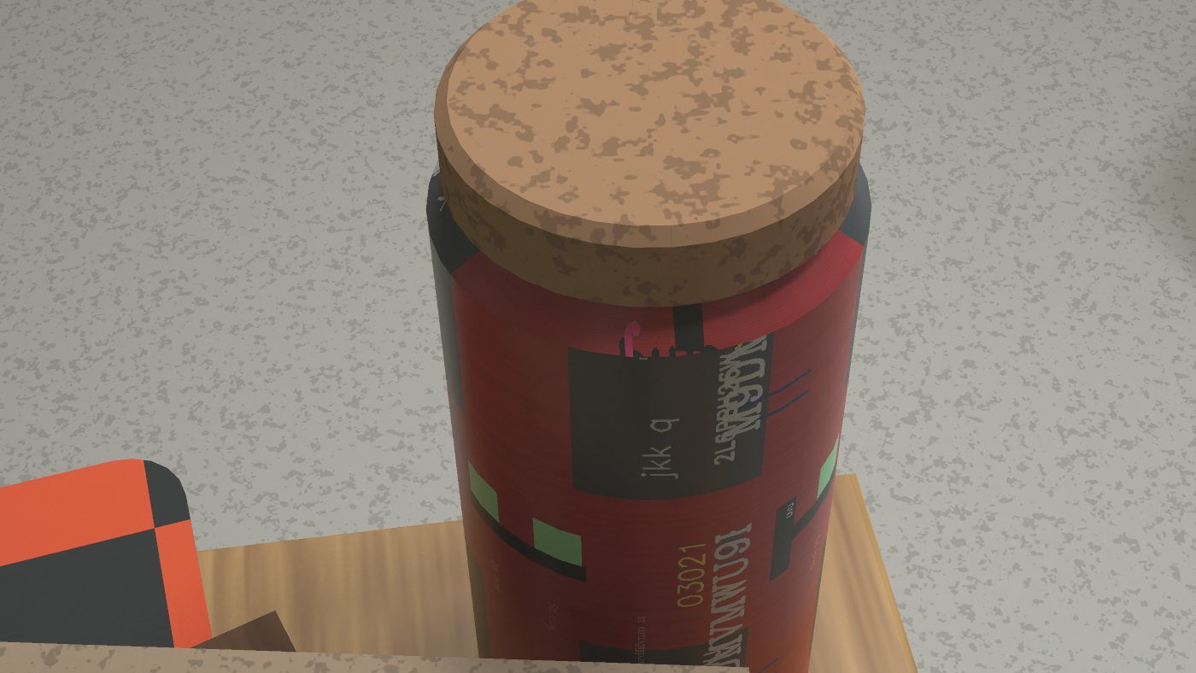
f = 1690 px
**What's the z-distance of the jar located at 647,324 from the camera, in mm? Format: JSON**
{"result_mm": 231}

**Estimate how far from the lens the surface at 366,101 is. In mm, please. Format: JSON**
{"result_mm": 1662}

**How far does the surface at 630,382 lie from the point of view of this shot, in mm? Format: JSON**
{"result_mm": 235}

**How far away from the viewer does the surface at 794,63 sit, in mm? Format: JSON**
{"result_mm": 243}

